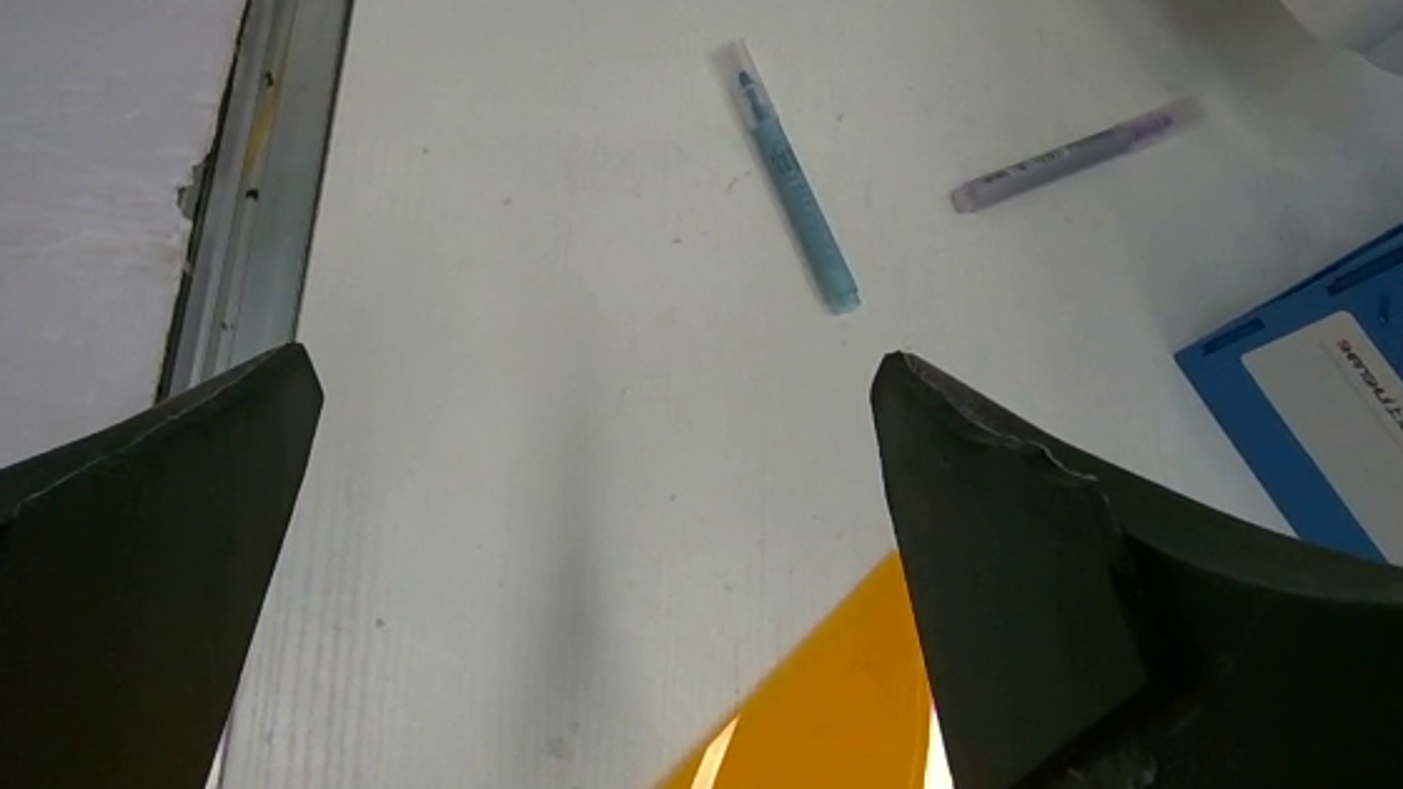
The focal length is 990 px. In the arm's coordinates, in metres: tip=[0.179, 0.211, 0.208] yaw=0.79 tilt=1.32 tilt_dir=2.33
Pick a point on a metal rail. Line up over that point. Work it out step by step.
Metal rail: at (296, 28)
Going straight down, the gripper lands at: (544, 558)
Error right in the picture ≈ -0.113 m
Error up in the picture ≈ 0.213 m
Picture right, in the arm's axes = (cos(yaw), sin(yaw)) = (cos(0.79), sin(0.79)) = (0.704, 0.710)
Picture up, in the arm's axes = (-sin(yaw), cos(yaw)) = (-0.710, 0.704)
Move = error right * picture right + error up * picture up = -0.113 * (0.704, 0.710) + 0.213 * (-0.710, 0.704) = (-0.231, 0.070) m
Goal = tip + move = (0.179, 0.211) + (-0.231, 0.070) = (-0.052, 0.281) m
Distance to move = sqrt((-0.231)^2 + 0.070^2) = 0.241 m
Lined up already (within 0.02 m)? 0.241 >= 0.02, so no
